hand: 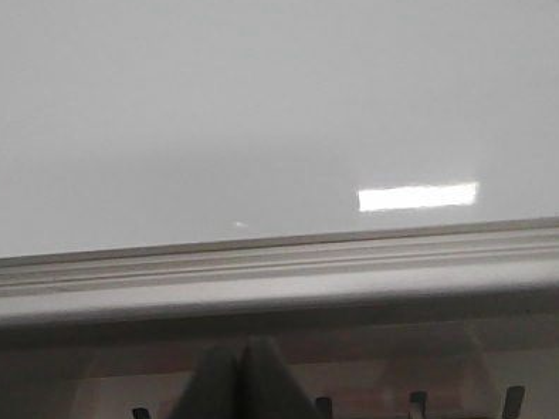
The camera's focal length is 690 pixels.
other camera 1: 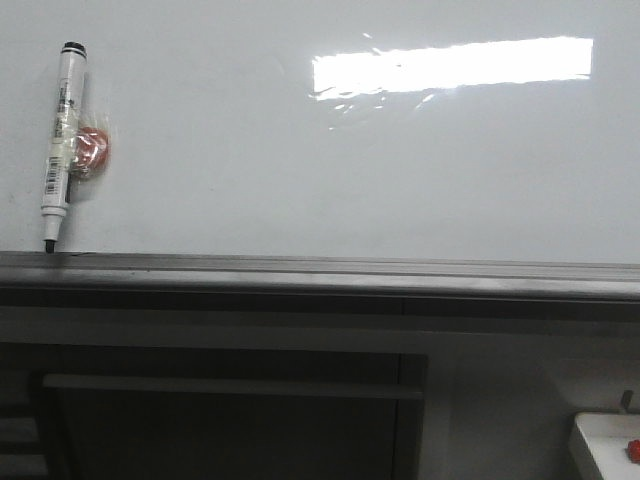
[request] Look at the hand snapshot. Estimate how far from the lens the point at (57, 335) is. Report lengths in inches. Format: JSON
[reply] {"answer_in": 8.1}
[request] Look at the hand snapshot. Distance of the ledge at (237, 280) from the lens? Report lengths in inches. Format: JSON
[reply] {"answer_in": 7.8}
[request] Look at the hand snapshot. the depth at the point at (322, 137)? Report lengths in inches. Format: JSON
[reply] {"answer_in": 7.8}
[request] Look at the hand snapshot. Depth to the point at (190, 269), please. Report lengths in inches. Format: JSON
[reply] {"answer_in": 7.8}
